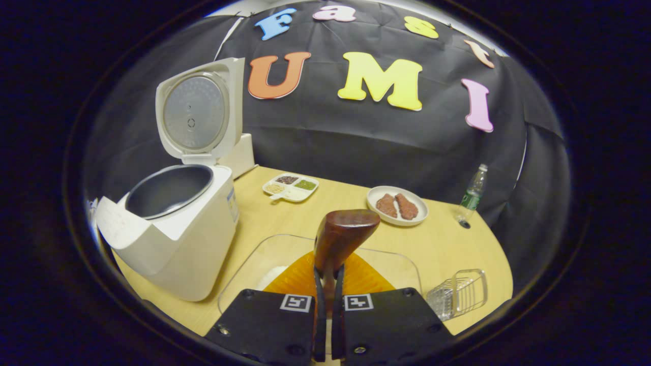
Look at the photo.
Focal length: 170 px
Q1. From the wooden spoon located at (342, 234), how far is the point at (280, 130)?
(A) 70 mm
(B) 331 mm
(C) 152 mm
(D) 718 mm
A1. (D) 718 mm

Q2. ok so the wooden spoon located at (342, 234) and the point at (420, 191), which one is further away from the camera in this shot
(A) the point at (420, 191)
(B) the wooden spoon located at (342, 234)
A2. (A) the point at (420, 191)

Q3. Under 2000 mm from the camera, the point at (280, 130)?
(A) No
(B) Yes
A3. (B) Yes

